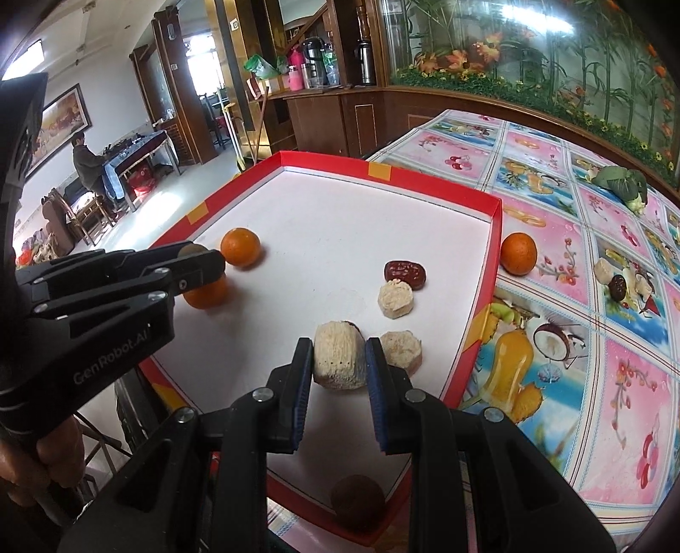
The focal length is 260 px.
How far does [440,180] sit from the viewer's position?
21.4 cm

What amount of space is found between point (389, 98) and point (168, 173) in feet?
11.40

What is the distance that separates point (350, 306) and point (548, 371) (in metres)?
0.14

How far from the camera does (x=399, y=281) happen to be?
0.16 m

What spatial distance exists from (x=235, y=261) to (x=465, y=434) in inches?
7.00

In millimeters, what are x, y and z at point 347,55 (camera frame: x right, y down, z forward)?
(59, -1260, 1062)

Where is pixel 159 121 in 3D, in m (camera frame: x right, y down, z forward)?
(-2.835, -2.537, 2.867)

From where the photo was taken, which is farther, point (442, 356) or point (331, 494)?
point (442, 356)

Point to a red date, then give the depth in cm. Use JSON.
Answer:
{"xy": [406, 272], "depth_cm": 16.1}

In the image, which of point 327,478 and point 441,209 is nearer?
point 327,478

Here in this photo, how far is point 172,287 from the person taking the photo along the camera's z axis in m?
0.10

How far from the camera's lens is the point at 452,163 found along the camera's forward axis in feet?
1.01

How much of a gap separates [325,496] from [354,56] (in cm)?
170.1

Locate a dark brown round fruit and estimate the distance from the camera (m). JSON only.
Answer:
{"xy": [357, 496], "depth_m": 0.084}

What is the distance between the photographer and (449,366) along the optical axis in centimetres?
13.3

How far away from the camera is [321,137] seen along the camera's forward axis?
4.615ft

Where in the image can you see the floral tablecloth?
[616, 382]

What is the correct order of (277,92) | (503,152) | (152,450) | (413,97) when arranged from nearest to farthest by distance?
(152,450)
(503,152)
(413,97)
(277,92)

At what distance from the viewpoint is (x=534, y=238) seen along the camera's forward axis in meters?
0.20

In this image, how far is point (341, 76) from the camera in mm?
1172
